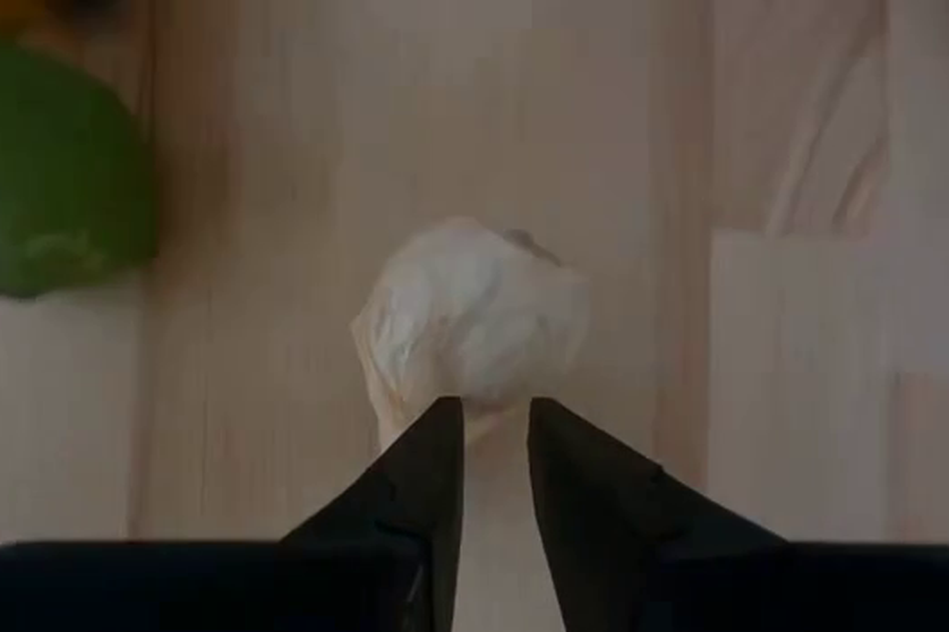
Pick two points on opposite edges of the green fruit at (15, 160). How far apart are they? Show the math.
Physical span ~ 4.8 cm
Opposite edges: (15, 45), (15, 298)
Apparent span = 298 - 45 = 253 px
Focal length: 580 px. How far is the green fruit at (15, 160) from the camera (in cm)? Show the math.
Distance from the camera = focal length * physical span / apparent span = 580 * 4.8 / 253 = 11.0 cm
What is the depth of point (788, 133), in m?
0.151
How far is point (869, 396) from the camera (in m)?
0.149
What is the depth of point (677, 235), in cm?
14.8
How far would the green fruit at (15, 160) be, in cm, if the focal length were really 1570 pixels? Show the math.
Distance from the camera = focal length * physical span / apparent span = 1570 * 4.8 / 253 = 29.8 cm
